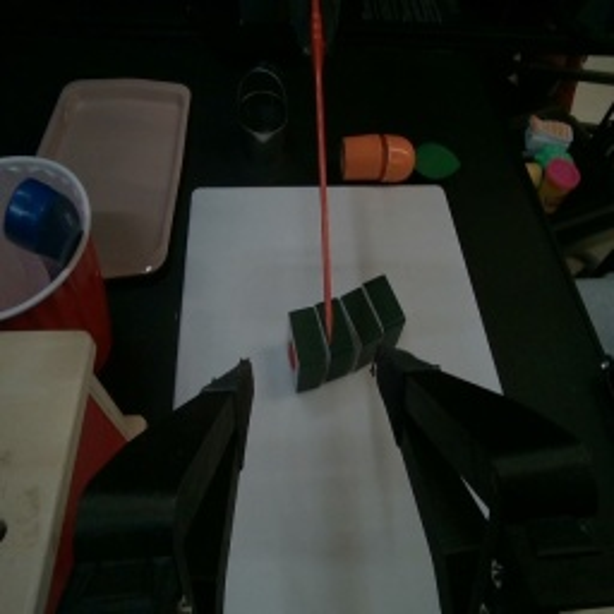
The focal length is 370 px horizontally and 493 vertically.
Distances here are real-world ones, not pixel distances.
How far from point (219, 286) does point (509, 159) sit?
0.41m

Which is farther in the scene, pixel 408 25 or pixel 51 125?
pixel 408 25

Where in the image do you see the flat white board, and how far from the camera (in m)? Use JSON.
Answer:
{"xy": [265, 241], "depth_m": 0.411}

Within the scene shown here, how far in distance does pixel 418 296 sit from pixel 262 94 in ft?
1.01

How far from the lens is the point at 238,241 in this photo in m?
0.41

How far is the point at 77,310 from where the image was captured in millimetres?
275

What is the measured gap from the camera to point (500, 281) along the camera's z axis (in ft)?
1.33

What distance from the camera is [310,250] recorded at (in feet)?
1.34

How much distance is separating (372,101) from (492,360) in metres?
0.35

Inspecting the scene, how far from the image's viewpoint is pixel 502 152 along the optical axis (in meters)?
0.51

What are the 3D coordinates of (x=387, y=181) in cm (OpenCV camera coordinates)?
(9.7, -11.9, 45.8)

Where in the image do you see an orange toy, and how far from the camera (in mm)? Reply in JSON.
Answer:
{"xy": [372, 157], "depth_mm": 447}

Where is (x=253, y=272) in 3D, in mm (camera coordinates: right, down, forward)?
(-59, -29, 392)

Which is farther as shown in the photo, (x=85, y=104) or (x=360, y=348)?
(x=85, y=104)

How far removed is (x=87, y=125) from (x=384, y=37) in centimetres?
47.4

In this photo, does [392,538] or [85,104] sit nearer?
[392,538]

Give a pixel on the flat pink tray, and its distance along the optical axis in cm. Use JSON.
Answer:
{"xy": [116, 133], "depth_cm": 47.0}

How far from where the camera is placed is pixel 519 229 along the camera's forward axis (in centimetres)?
44.0

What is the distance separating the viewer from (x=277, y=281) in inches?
15.30

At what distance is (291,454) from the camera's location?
308mm
